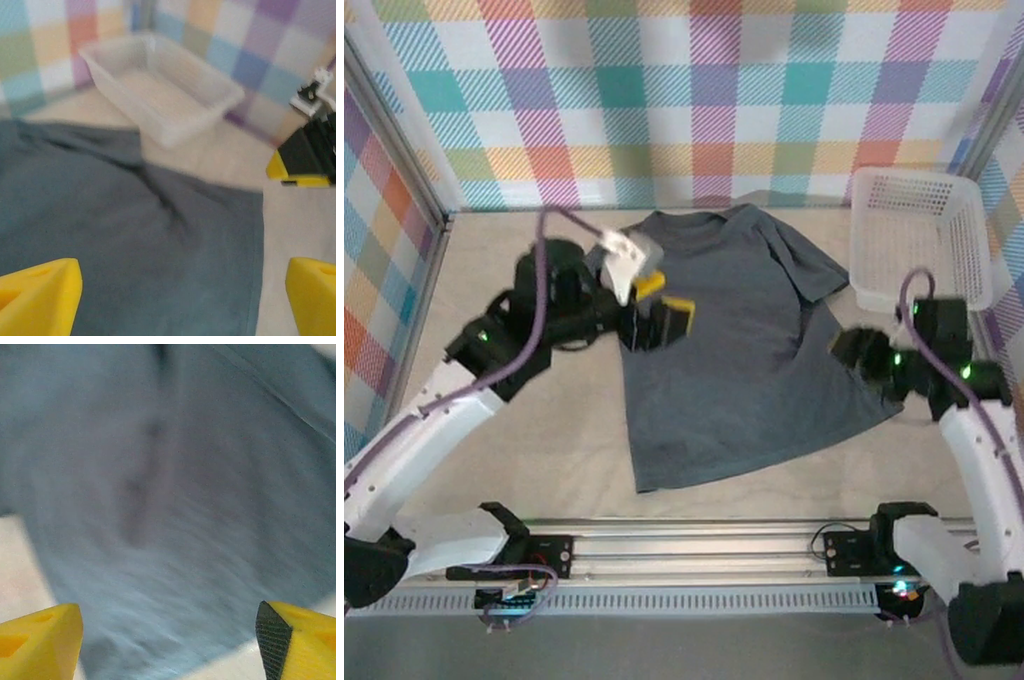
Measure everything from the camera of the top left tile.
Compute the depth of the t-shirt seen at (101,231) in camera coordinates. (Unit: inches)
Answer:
18.1 in.
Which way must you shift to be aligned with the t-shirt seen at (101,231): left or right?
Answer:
Left.
